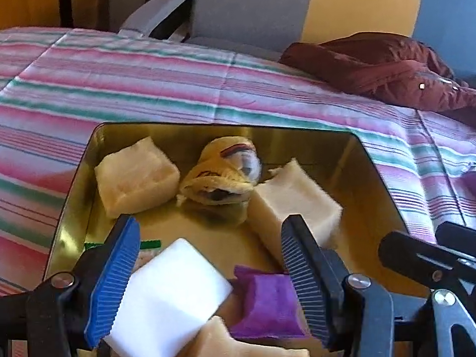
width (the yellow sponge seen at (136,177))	0.071 metres.
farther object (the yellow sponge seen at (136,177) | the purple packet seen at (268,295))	The yellow sponge.
